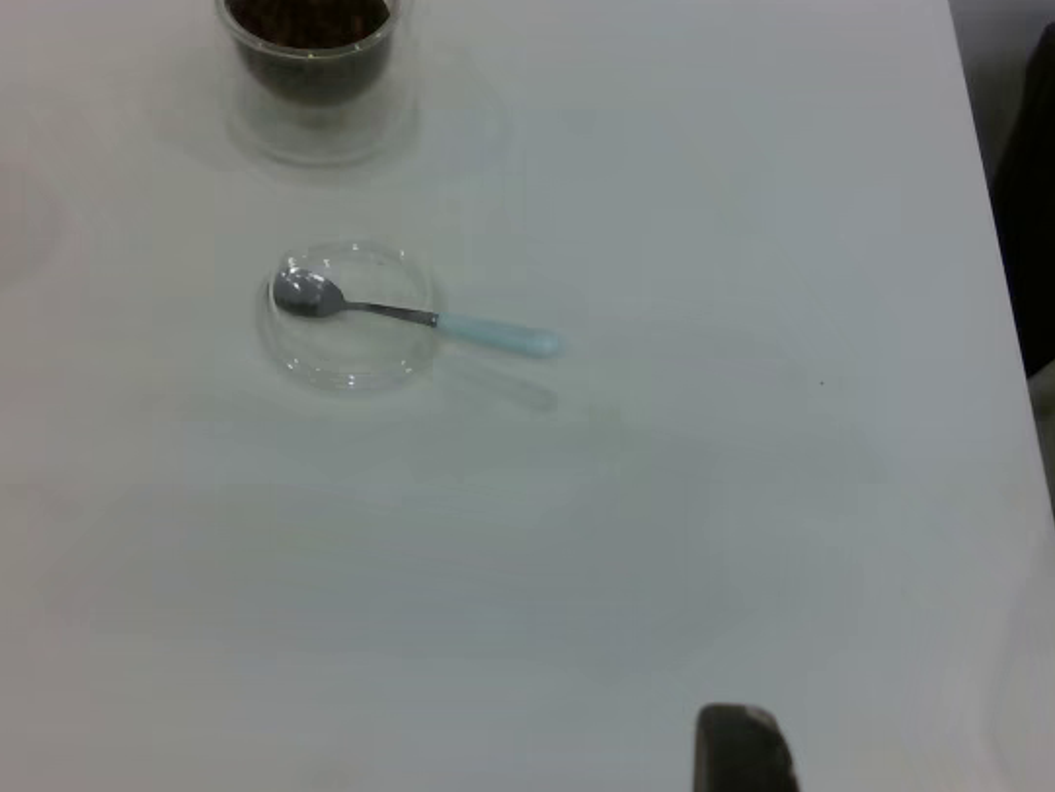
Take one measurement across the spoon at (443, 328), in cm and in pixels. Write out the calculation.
Physical size ~ 13.6 cm
Edges: (271, 284), (552, 356)
Size in pixels = sqrt((552 - 271)**2 + (356 - 284)**2) = 290 px
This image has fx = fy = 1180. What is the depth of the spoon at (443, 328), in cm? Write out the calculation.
Distance = focal length * physical size / size in pixels = 1180 * 13.6 / 290 = 55.3 cm
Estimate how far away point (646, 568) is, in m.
0.510
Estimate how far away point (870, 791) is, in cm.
47.0
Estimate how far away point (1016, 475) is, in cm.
55.0
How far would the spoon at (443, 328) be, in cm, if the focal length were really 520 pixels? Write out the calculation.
Distance = focal length * physical size / size in pixels = 520 * 13.6 / 290 = 24.4 cm
